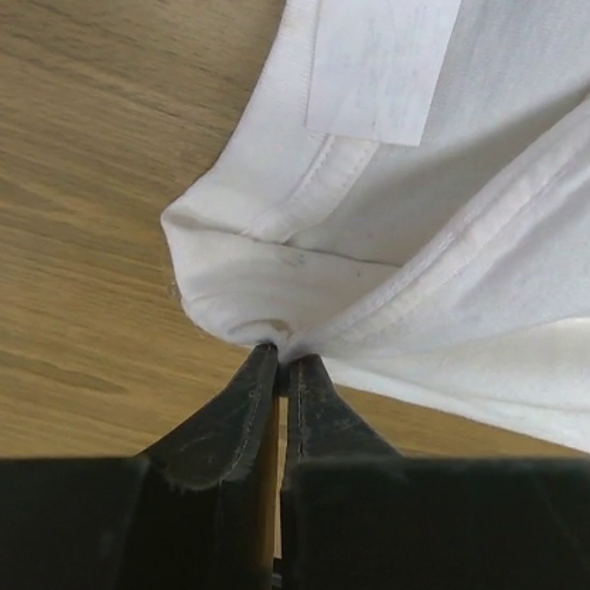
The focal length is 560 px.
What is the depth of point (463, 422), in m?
0.194
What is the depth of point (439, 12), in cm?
10.9
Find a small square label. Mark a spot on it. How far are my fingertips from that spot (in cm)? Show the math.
Where the fingertips would meet: at (287, 356), depth ≈ 14.9 cm
Small square label: at (385, 30), depth ≈ 11.2 cm
Forward = object depth - fingertip depth = 11.2 - 14.9 = -3.7 cm
Right of the fingertips ≈ 2.1 cm
Down from the fingertips ≈ -7.0 cm
Distance = √(forward² + right² + down²) = √((-3.7)² + 2.1² + (-7.0)²) = 8.2 cm
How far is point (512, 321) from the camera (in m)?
0.146
